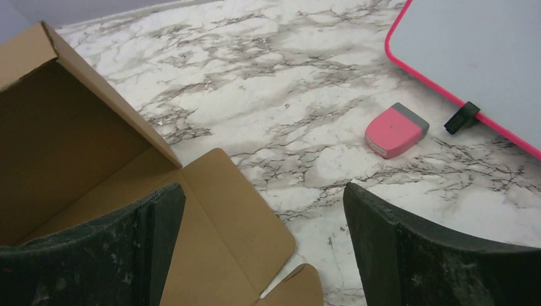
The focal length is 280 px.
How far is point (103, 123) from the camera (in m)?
0.30
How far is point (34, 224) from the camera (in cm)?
33.7
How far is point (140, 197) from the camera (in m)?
0.34
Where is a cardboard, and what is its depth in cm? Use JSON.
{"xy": [87, 159], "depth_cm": 31.7}
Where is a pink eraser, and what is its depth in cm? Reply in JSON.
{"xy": [397, 129], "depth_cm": 27.8}
